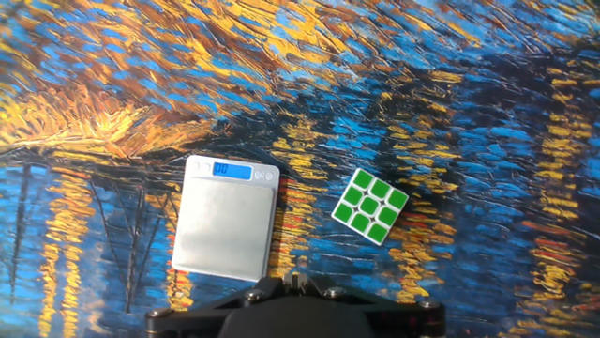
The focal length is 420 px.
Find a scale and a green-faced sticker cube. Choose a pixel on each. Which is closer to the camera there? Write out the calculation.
Scale: pixel (230, 187), depth ≈ 46.0 cm
Green-faced sticker cube: pixel (369, 207), depth ≈ 40.5 cm
Comparison: 40.5 < 46.0
Closer to the camera: green-faced sticker cube
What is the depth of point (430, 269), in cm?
44.8
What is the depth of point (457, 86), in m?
0.451
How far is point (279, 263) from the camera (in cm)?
46.5
